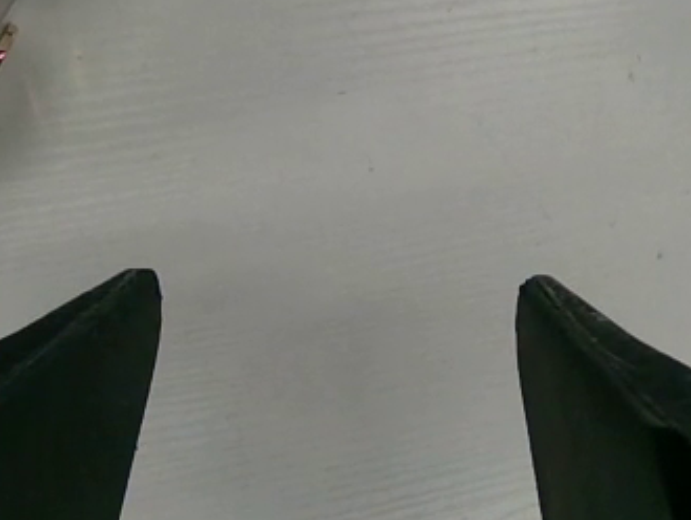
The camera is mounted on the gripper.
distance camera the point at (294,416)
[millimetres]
276
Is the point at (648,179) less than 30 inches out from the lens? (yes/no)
Yes
